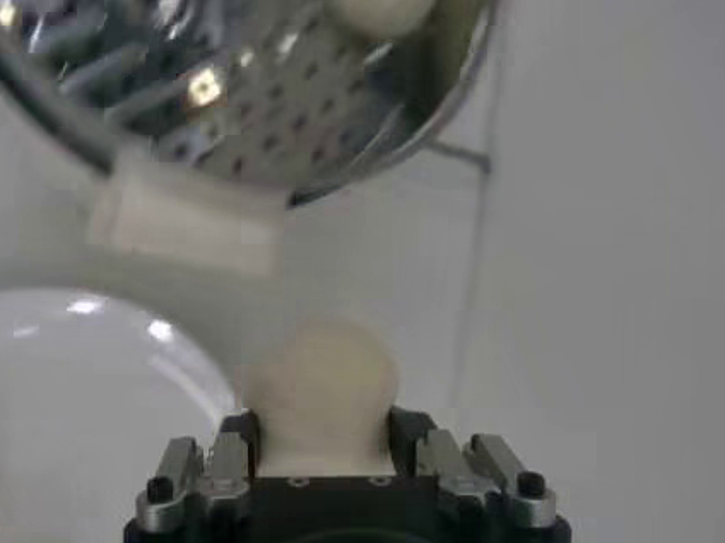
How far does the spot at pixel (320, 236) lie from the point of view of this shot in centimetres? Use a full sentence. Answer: The spot at pixel (320, 236) appears at a camera distance of 50.7 cm.
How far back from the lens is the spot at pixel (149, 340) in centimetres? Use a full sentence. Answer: The distance from the camera to the spot at pixel (149, 340) is 41.1 cm.
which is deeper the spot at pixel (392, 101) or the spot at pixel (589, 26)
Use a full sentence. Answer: Out of the spot at pixel (392, 101) and the spot at pixel (589, 26), the one further from the camera is the spot at pixel (589, 26).
